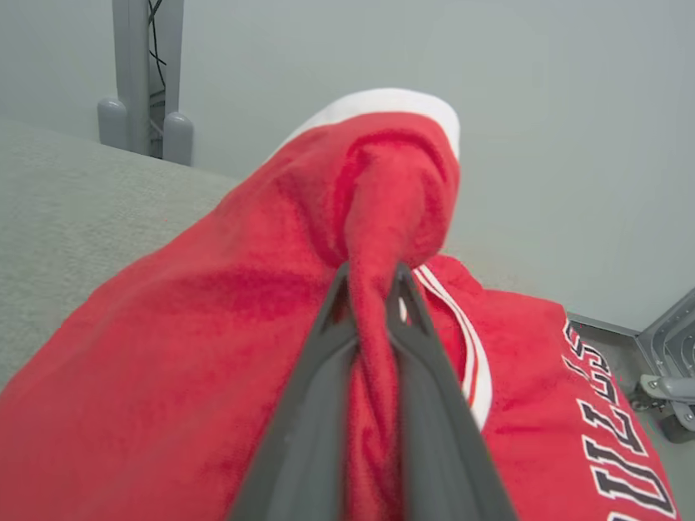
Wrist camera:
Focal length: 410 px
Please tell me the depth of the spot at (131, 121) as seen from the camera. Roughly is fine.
59 cm
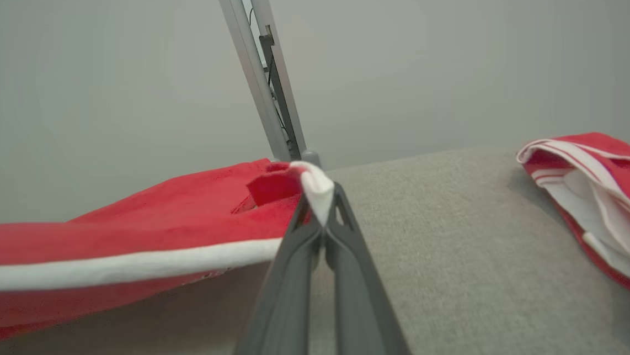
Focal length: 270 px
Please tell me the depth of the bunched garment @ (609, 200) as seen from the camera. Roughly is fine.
14 cm
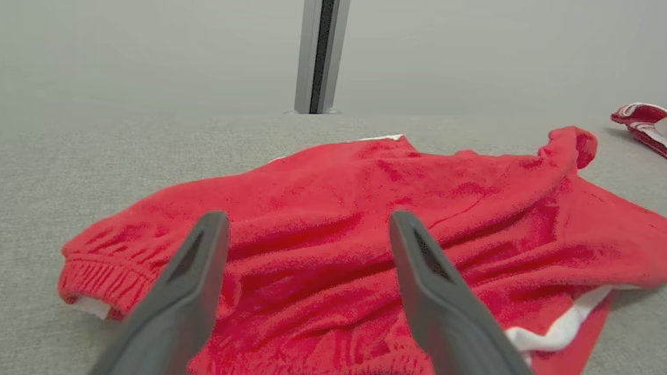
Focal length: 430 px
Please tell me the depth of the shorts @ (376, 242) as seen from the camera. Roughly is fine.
20 cm
